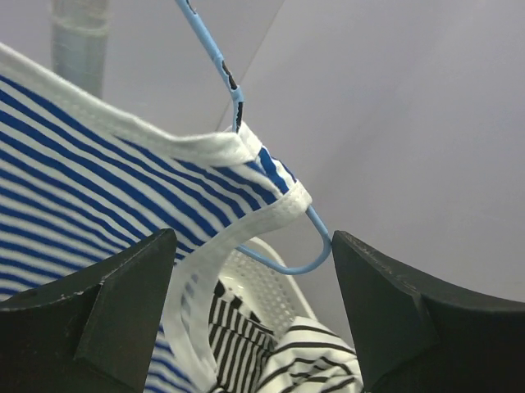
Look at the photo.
Are the parallel jaws to the left of the black-and-white striped garment at column 310, row 360?
Answer: Yes.
to bring the black-and-white striped garment at column 310, row 360 to the perforated white basket at column 272, row 294, closer to camera or farther from camera?
Answer: Farther.
Which sideways direction is away from the perforated white basket at column 272, row 294 for the gripper, left or right?
Answer: Left.
